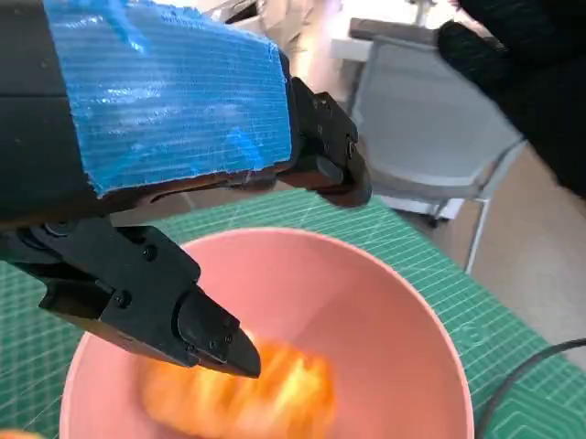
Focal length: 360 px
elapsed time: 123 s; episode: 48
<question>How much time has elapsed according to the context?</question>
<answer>The elapsed time is 123 s.</answer>
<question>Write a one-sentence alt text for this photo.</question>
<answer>A black robotic gripper reaches over a bowl on a green gridded mat, with a chair in the background.</answer>
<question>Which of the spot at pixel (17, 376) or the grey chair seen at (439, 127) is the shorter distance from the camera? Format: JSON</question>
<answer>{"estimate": "spot at pixel (17, 376)"}</answer>
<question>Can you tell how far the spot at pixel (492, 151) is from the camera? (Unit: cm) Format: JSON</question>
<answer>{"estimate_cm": 93.1}</answer>
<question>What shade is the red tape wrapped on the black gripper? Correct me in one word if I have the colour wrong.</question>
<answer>Blue</answer>
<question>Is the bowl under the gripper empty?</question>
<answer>No, there is an orange item inside the bowl.</answer>
